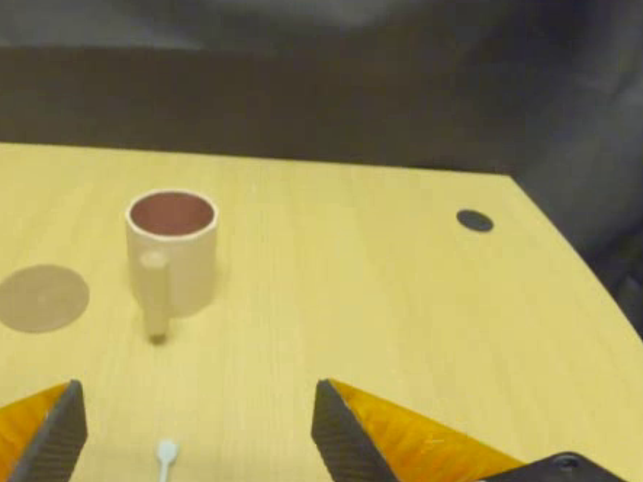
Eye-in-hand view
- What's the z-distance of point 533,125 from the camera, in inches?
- The depth is 26.3 inches.
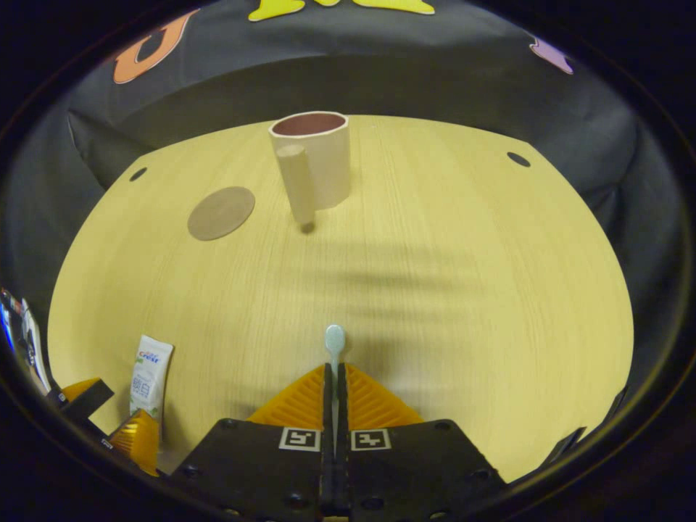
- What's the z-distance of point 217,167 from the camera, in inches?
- The depth is 12.8 inches.
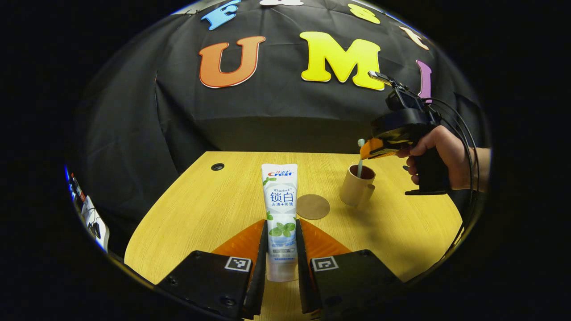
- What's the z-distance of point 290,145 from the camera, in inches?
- The depth is 21.4 inches.
